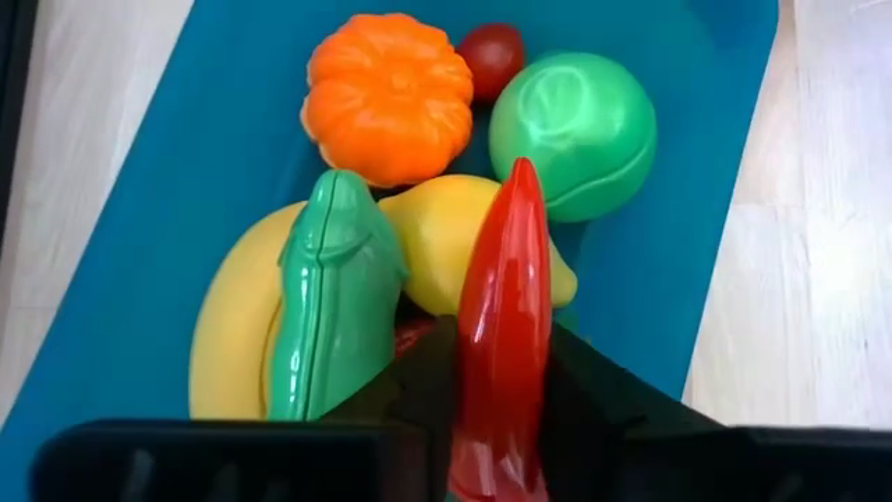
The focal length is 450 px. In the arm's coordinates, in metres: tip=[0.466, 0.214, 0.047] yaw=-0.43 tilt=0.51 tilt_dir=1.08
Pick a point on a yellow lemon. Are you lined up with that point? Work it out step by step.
Yellow lemon: at (434, 239)
Spot straight below the gripper: (492, 334)
Offset right in the image ≈ -0.014 m
Offset up in the image ≈ 0.024 m
Image right, in the arm's axes = (cos(yaw), sin(yaw)) = (cos(-0.43), sin(-0.43)) = (0.909, -0.417)
Image up, in the arm's axes = (-sin(yaw), cos(yaw)) = (0.417, 0.909)
Move = offset right × image right + offset up × image up = -0.014 × (0.909, -0.417) + 0.024 × (0.417, 0.909) = (-0.003, 0.028) m
Goal = tip + move = (0.466, 0.214) + (-0.003, 0.028) = (0.463, 0.242) m
Distance to move = √((-0.003)² + 0.028²) = 0.028 m
Lined up (within 0.02 m)? 0.028 ≥ 0.02, so no
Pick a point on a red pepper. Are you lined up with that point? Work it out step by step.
Red pepper: at (505, 307)
Spot straight below the gripper: (492, 334)
Offset right in the image ≈ -0.001 m
Offset up in the image ≈ 0.005 m
Image right, in the arm's axes = (cos(yaw), sin(yaw)) = (cos(-0.43), sin(-0.43)) = (0.909, -0.417)
Image up, in the arm's axes = (-sin(yaw), cos(yaw)) = (0.417, 0.909)
Move = offset right × image right + offset up × image up = -0.001 × (0.909, -0.417) + 0.005 × (0.417, 0.909) = (0.001, 0.005) m
Goal = tip + move = (0.466, 0.214) + (0.001, 0.005) = (0.467, 0.219) m
Distance to move = √(0.001² + 0.005²) = 0.005 m
Lined up (within 0.02 m)? 0.005 < 0.02, so yes
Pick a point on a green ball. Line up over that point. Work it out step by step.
Green ball: at (572, 133)
Spot straight below the gripper: (492, 334)
Offset right in the image ≈ 0.021 m
Offset up in the image ≈ 0.052 m
Image right, in the arm's axes = (cos(yaw), sin(yaw)) = (cos(-0.43), sin(-0.43)) = (0.909, -0.417)
Image up, in the arm's axes = (-sin(yaw), cos(yaw)) = (0.417, 0.909)
Move = offset right × image right + offset up × image up = 0.021 × (0.909, -0.417) + 0.052 × (0.417, 0.909) = (0.041, 0.039) m
Goal = tip + move = (0.466, 0.214) + (0.041, 0.039) = (0.507, 0.253) m
Distance to move = √(0.041² + 0.039²) = 0.057 m
Lined up before the move (within 0.02 m)? 0.057 ≥ 0.02, so no
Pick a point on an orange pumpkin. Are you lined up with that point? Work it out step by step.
Orange pumpkin: at (390, 95)
Spot straight below the gripper: (492, 334)
Offset right in the image ≈ -0.026 m
Offset up in the image ≈ 0.065 m
Image right, in the arm's axes = (cos(yaw), sin(yaw)) = (cos(-0.43), sin(-0.43)) = (0.909, -0.417)
Image up, in the arm's axes = (-sin(yaw), cos(yaw)) = (0.417, 0.909)
Move = offset right × image right + offset up × image up = -0.026 × (0.909, -0.417) + 0.065 × (0.417, 0.909) = (0.003, 0.070) m
Goal = tip + move = (0.466, 0.214) + (0.003, 0.070) = (0.469, 0.284) m
Distance to move = √(0.003² + 0.070²) = 0.070 m
Lined up (within 0.02 m)? 0.070 ≥ 0.02, so no
